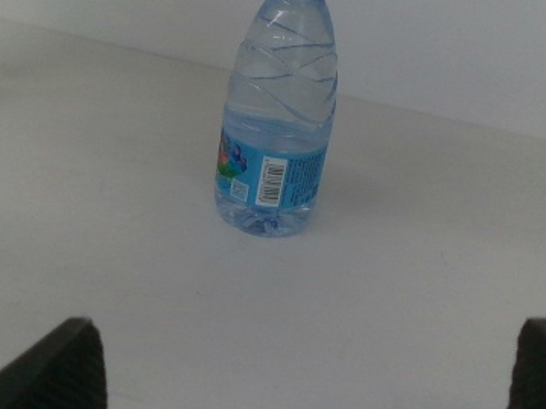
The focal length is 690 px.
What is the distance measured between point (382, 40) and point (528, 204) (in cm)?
19.4

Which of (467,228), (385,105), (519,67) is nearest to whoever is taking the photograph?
(467,228)

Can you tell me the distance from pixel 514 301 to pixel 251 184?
0.170 meters

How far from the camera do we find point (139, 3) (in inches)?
24.29

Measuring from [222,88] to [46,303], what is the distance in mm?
315

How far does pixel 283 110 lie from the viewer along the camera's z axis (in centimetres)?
38.0

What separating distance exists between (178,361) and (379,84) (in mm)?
385

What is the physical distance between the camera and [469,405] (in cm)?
33.0

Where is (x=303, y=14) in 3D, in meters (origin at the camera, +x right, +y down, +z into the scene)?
(0.016, -0.101, 0.361)

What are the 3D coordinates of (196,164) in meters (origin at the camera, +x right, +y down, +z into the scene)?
(-0.054, -0.028, 0.484)

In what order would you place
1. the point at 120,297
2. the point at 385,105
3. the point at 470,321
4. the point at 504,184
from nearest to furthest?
the point at 120,297 → the point at 470,321 → the point at 504,184 → the point at 385,105

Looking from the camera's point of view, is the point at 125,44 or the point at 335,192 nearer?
the point at 335,192

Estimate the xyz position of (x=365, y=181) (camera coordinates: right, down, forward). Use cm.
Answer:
(6.8, -1.7, 50.7)

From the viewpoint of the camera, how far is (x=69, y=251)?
0.377m

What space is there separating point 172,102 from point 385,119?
192 millimetres

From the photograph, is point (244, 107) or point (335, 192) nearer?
point (244, 107)

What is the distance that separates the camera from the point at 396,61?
0.615m

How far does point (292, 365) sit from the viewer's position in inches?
13.07

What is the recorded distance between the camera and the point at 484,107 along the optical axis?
0.628 metres

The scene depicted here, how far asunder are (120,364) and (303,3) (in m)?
0.202

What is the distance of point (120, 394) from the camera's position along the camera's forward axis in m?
0.299

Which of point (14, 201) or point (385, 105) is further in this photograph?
point (385, 105)

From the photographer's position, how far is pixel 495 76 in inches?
24.08
